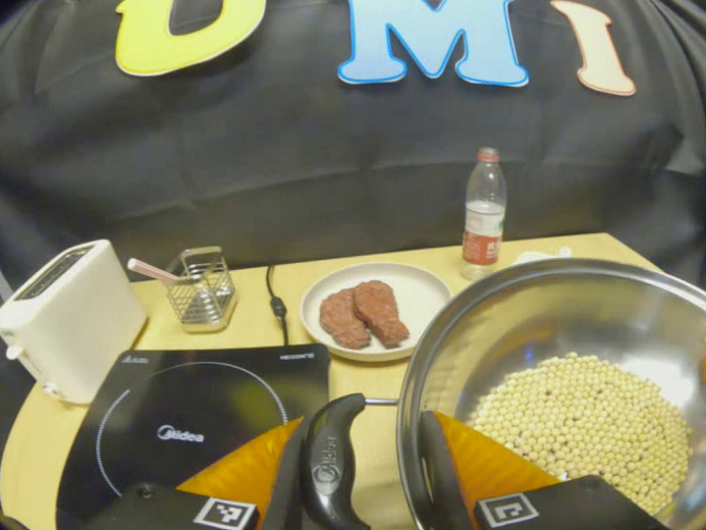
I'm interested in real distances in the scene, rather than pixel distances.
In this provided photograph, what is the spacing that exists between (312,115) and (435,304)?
0.403 meters

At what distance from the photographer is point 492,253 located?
46.6 centimetres

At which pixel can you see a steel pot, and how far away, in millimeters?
[586,322], 212 millimeters

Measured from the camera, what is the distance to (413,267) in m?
0.500

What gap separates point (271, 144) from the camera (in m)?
0.515

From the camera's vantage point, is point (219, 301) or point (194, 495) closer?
point (194, 495)

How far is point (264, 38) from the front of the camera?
1.322 feet

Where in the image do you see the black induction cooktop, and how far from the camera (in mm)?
(189, 413), 257 mm

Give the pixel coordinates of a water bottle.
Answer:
[484,215]

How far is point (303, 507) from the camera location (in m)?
0.082

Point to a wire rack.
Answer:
[201, 286]

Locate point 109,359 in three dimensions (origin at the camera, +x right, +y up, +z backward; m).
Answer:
(-0.359, -0.151, -0.359)

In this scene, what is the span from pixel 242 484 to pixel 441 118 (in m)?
0.594

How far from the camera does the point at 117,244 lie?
1.851 feet

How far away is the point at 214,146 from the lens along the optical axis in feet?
1.639

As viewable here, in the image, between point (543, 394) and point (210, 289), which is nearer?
point (543, 394)

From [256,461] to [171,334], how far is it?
1.479 feet

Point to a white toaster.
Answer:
[66,317]

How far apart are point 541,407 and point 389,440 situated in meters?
0.155

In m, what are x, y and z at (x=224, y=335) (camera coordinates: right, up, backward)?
(-0.193, -0.119, -0.451)

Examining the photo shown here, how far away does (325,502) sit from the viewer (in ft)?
0.274

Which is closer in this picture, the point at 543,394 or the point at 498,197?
the point at 543,394
